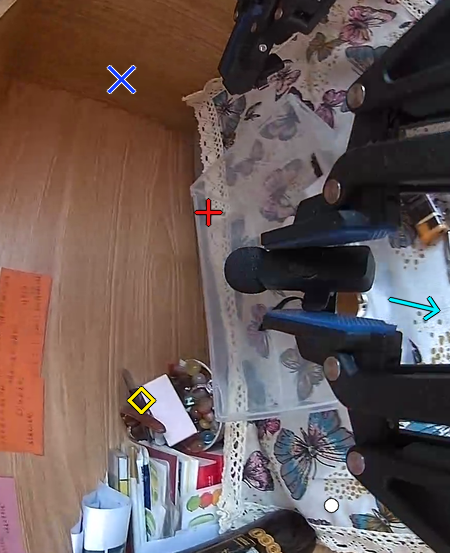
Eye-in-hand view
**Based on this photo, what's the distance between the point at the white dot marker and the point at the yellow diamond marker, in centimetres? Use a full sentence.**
The distance of the point at the white dot marker from the point at the yellow diamond marker is about 21.3 centimeters.

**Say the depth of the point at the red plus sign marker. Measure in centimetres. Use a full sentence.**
The camera sees the point at the red plus sign marker at a depth of 39.7 centimeters.

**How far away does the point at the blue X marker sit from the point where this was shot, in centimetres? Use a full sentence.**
The point at the blue X marker lies at roughly 40.5 centimeters from the camera.

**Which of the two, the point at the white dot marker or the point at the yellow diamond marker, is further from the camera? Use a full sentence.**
As for the point at the white dot marker and the point at the yellow diamond marker, the farther away is the point at the yellow diamond marker.

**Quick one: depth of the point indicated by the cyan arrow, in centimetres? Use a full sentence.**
The camera sees the point indicated by the cyan arrow at a depth of 19.5 centimeters.

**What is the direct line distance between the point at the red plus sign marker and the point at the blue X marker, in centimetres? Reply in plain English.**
Straight-line distance, the point at the red plus sign marker to the point at the blue X marker: 26.5 centimeters.

